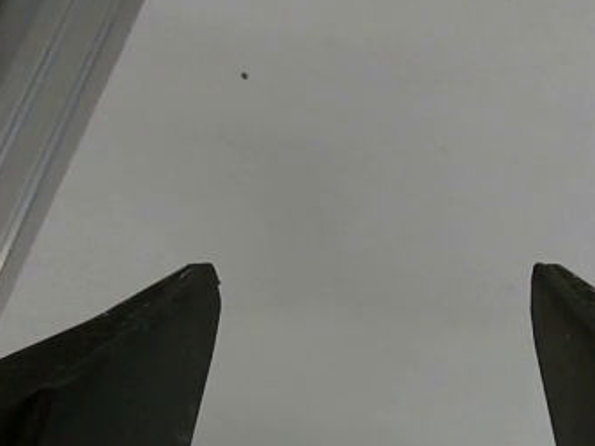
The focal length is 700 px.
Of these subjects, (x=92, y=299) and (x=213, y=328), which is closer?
(x=213, y=328)

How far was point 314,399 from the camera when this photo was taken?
31.9 cm

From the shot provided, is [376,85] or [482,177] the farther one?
[376,85]

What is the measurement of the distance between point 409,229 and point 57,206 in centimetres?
19.2

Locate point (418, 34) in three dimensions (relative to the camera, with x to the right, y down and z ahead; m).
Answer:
(0.068, -0.105, 0.377)

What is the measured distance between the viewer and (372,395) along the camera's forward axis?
0.312m

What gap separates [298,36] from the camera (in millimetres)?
397

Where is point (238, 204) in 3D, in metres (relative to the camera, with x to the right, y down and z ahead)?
(-0.029, -0.010, 0.366)

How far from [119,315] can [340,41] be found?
0.302 metres

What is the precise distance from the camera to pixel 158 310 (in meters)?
0.120

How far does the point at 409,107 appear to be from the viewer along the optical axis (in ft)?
1.187

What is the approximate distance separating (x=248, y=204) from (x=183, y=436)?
0.236m

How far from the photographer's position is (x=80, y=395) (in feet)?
0.304

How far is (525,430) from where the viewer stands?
0.290 meters

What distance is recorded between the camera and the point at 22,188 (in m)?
0.425

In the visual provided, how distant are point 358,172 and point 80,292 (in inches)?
6.05

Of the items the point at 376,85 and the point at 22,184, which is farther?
the point at 22,184

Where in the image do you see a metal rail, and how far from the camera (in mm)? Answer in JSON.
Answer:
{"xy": [38, 123], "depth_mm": 441}
